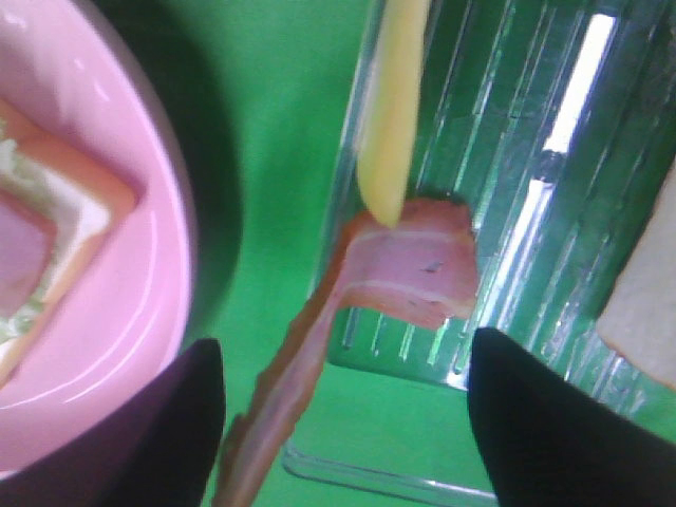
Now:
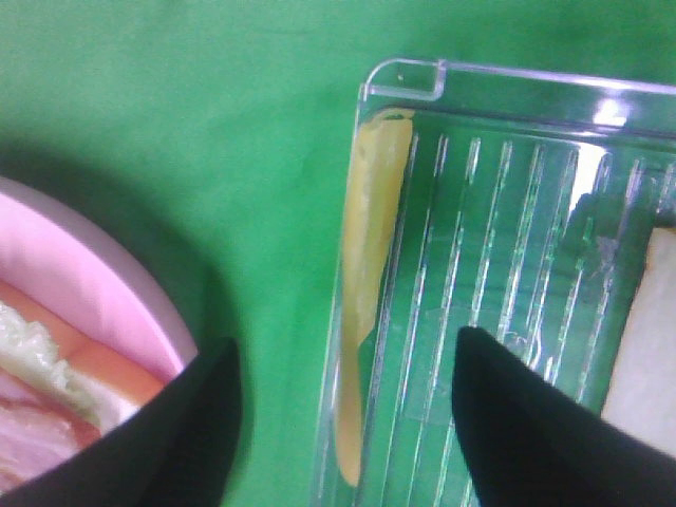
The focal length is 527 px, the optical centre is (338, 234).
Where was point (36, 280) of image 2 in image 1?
out of view
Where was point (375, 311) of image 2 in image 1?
hidden
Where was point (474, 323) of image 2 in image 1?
[508, 136]
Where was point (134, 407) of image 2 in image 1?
[101, 207]
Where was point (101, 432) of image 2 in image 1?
[60, 232]
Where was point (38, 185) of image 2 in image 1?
out of view
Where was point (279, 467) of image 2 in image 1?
[268, 300]
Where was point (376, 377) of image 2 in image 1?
hidden
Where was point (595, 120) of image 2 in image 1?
out of view
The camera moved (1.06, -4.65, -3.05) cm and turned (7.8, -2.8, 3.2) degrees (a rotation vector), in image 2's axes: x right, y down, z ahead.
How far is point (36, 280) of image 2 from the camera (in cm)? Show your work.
Same point in image 1: out of view, so can't triangulate
Estimated depth ≈ 21.3 cm
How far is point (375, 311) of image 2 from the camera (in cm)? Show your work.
Same point in image 1: hidden, so can't triangulate
Estimated depth ≈ 20.8 cm
